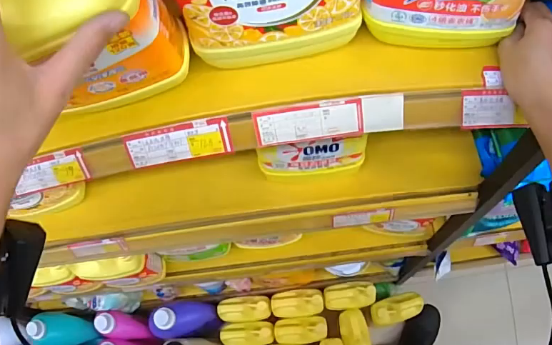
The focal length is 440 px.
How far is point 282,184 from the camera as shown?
0.62 meters

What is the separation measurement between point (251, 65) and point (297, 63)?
41 mm

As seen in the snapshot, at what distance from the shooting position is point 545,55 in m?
0.31

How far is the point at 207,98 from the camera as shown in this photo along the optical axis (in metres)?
0.37

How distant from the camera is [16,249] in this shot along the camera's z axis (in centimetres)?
25.7

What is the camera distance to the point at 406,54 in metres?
0.38

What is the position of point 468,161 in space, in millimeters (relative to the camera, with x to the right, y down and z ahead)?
(291, -26, 624)

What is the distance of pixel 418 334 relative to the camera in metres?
1.25

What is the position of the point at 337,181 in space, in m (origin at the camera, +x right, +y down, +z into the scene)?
(0.088, 0.012, 0.625)

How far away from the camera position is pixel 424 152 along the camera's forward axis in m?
0.64

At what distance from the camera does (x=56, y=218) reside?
655 millimetres

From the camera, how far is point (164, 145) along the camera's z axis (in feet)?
1.24

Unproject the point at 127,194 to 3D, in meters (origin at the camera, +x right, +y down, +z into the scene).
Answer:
(-0.224, 0.029, 0.639)
